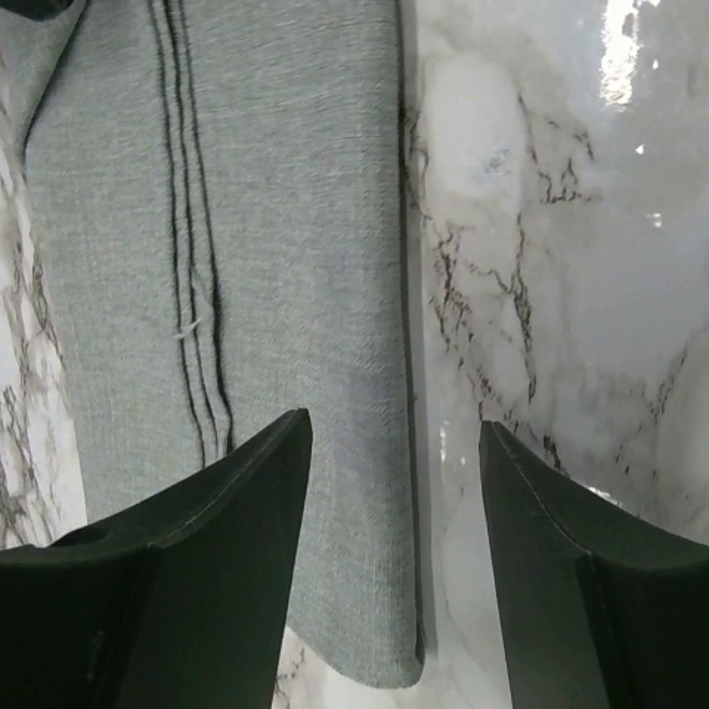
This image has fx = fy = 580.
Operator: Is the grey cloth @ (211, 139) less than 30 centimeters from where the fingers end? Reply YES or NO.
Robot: YES
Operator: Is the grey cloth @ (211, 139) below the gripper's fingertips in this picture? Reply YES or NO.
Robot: NO
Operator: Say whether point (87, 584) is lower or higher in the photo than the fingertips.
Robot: lower
